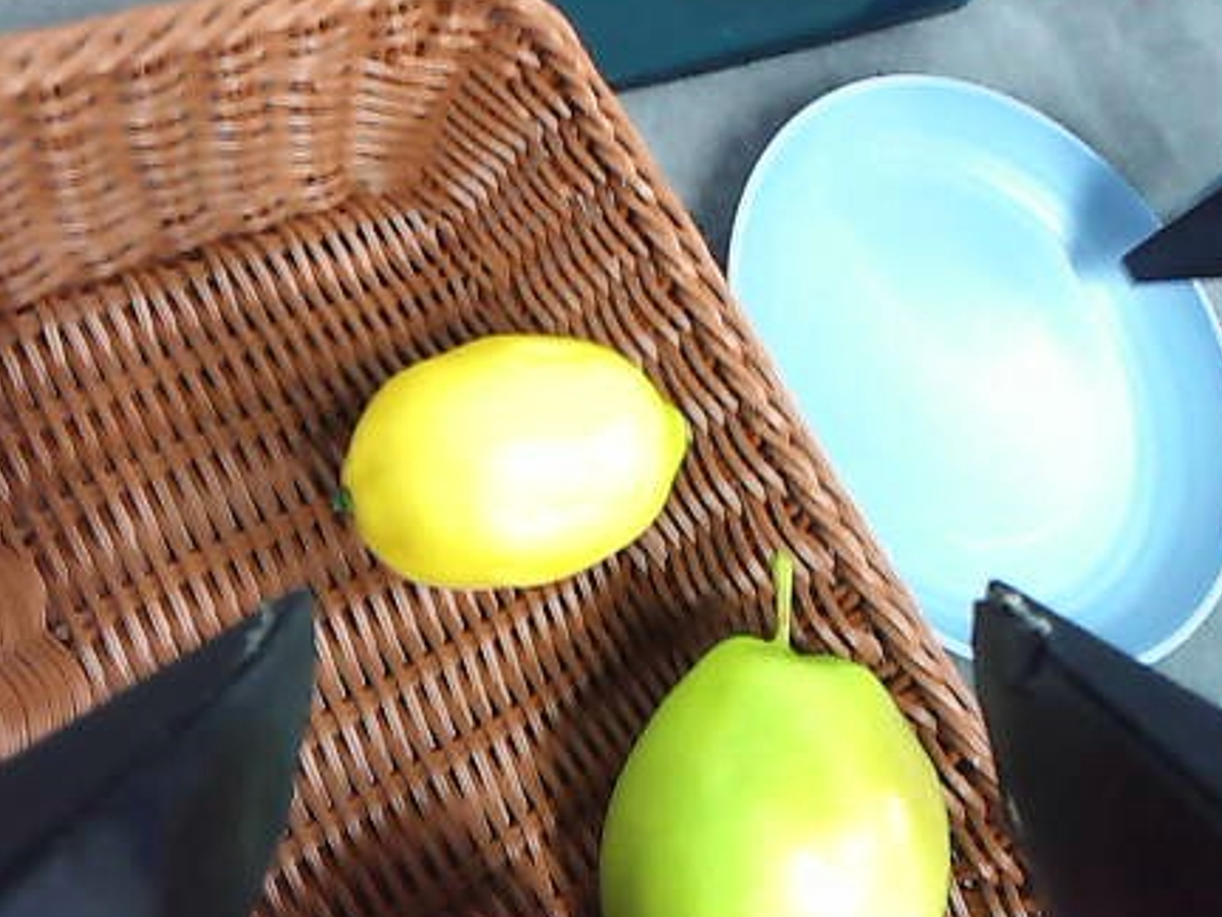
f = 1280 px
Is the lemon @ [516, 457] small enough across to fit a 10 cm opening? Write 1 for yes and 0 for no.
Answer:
1
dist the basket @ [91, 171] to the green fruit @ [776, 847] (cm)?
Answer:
20.7 cm
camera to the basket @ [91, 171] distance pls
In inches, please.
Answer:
11.3 in
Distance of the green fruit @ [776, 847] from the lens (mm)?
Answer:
261 mm
